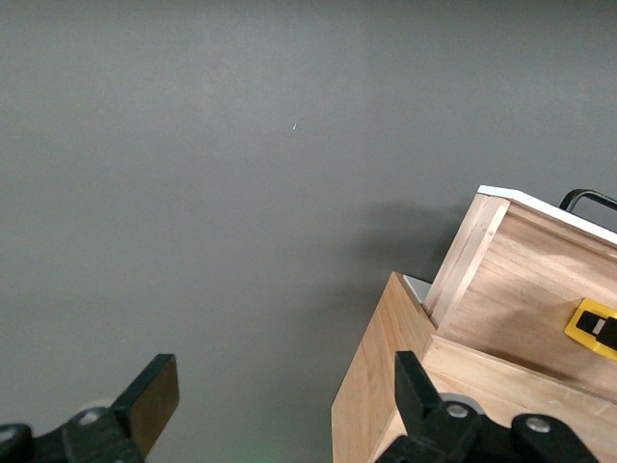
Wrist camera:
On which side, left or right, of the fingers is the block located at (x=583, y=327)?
Right.
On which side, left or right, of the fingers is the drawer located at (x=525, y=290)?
Right.
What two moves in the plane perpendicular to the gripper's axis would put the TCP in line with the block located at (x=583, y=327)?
0.304 meters right and 0.058 meters down.
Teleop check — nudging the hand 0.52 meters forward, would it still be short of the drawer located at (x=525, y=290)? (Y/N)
N.
